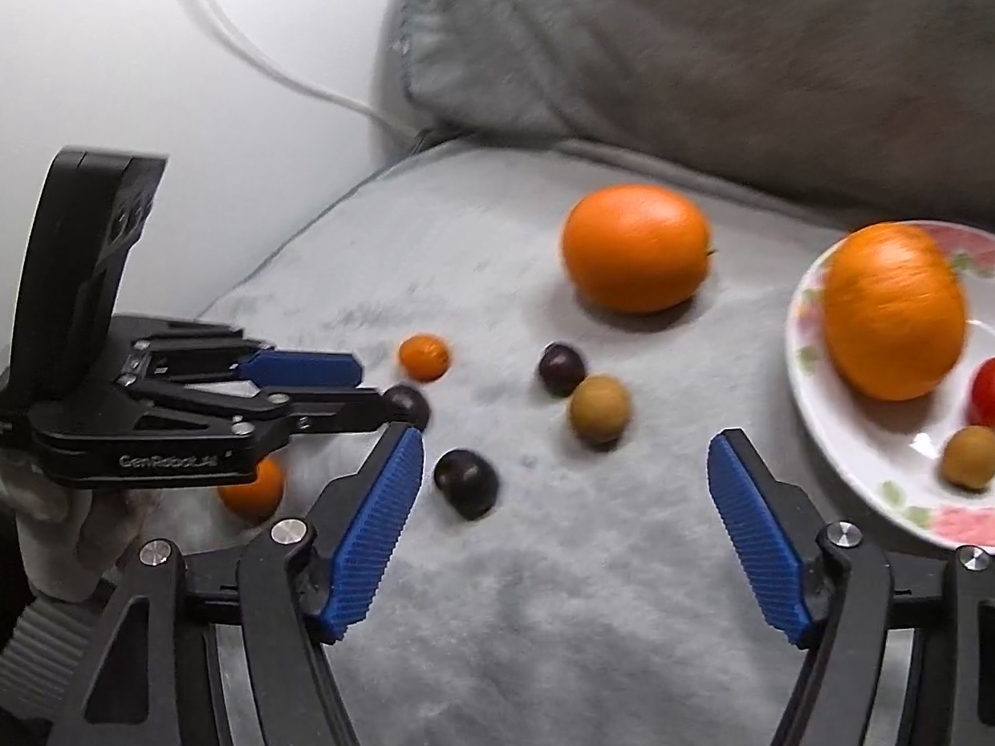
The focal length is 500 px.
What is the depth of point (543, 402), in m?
0.225
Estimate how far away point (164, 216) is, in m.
0.311
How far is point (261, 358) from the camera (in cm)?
18.6
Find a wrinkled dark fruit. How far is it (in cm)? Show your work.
Position in the image: (466, 478)
Edges: (442, 456), (493, 507)
Span in the image = sqrt((493 - 442)^2 + (507 - 456)^2) = 72 px
Real span: about 2.8 cm
Distance = focal length * real span / span in the image = 500 * 2.8 / 72 = 19.4 cm
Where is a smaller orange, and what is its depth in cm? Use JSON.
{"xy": [426, 354], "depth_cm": 24.6}
